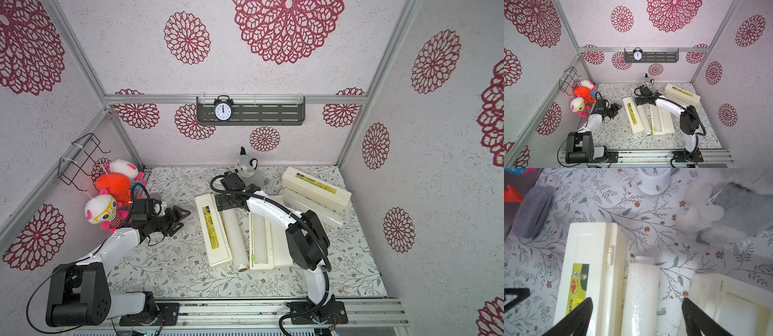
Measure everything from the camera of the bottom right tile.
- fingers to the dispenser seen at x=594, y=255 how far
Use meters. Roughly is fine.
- 0.11 m
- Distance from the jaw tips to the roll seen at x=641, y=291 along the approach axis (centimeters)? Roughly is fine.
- 6 cm
